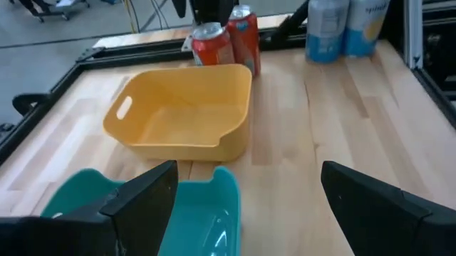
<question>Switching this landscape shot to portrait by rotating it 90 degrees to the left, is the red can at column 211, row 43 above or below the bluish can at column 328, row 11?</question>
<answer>below</answer>
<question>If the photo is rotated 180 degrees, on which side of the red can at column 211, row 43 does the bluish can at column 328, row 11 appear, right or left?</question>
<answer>left</answer>
